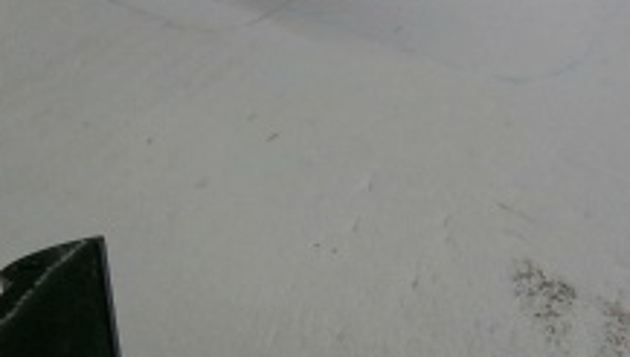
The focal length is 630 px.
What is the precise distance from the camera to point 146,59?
27.1 cm

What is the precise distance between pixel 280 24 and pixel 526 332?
0.179 metres

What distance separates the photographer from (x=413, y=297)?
175 mm

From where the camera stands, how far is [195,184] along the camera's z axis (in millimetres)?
213

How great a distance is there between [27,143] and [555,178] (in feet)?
0.610

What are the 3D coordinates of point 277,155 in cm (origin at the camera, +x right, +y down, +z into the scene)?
(-1.3, -0.8, 22.2)

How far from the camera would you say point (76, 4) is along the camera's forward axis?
12.10 inches

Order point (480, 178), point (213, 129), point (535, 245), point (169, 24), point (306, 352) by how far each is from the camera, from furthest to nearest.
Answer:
point (169, 24)
point (213, 129)
point (480, 178)
point (535, 245)
point (306, 352)

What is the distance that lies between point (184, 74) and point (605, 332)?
0.600 ft

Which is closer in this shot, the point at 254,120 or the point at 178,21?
the point at 254,120

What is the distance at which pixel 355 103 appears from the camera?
0.243 m

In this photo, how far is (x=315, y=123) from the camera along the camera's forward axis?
23.5 cm

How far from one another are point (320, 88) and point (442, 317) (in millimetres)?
114

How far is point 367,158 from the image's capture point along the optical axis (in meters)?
0.219

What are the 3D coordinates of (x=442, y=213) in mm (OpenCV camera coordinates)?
(41, 11, 199)

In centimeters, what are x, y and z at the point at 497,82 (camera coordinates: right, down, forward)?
(7.2, -3.7, 24.8)

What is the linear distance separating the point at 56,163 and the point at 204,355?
3.92 inches

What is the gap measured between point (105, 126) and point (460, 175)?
130 millimetres

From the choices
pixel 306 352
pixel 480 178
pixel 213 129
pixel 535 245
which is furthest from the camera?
pixel 213 129

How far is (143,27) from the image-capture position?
11.42 inches

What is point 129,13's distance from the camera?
0.299 m

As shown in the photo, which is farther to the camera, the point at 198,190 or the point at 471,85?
the point at 471,85

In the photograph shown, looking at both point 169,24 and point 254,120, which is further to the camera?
point 169,24
